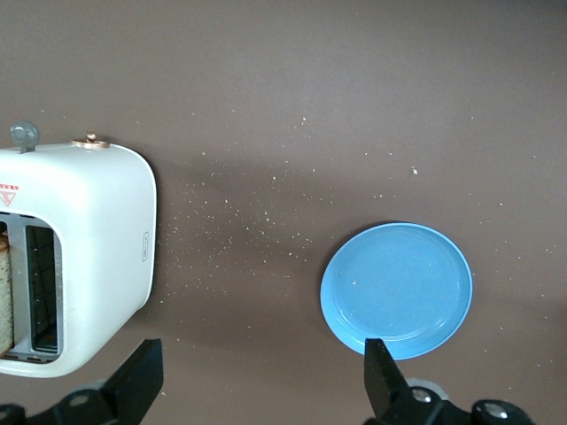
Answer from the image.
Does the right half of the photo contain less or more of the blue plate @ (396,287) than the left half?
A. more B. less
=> A
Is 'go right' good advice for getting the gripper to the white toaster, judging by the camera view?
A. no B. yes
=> A
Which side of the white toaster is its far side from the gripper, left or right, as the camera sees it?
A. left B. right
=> A
